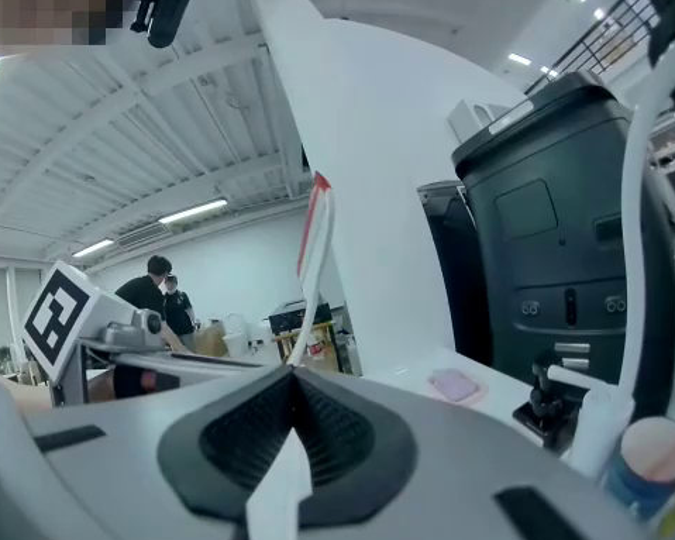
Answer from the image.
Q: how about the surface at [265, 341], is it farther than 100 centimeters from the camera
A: Yes.
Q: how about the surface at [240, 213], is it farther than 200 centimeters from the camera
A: Yes.
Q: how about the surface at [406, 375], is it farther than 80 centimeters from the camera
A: No.
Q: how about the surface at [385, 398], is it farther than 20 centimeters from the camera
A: No.
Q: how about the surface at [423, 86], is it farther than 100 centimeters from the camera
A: Yes.
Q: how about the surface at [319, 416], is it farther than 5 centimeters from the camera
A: Yes.
